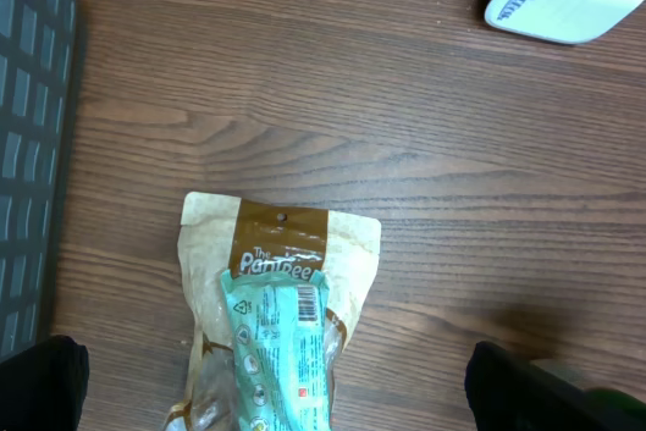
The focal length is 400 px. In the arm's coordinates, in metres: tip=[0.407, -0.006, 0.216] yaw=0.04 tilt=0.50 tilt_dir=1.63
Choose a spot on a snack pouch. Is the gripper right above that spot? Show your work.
Snack pouch: at (277, 280)
Where the gripper would land: (272, 278)
Error right in the picture ~ 0.004 m
Error up in the picture ~ -0.001 m
Picture right, in the arm's axes = (cos(yaw), sin(yaw)) = (cos(0.04), sin(0.04)) = (0.999, 0.040)
Picture up, in the arm's axes = (-sin(yaw), cos(yaw)) = (-0.040, 0.999)
Move = error right * picture right + error up * picture up = 0.004 * (0.999, 0.040) + (-0.001) * (-0.040, 0.999) = (0.004, -0.001) m
New position = tip + move = (0.407, -0.006) + (0.004, -0.001) = (0.411, -0.007) m
Distance to move = sqrt(0.004**2 + (-0.001)**2) = 0.004 m
Lined up (within 0.02 m)? 0.004 < 0.02, so yes
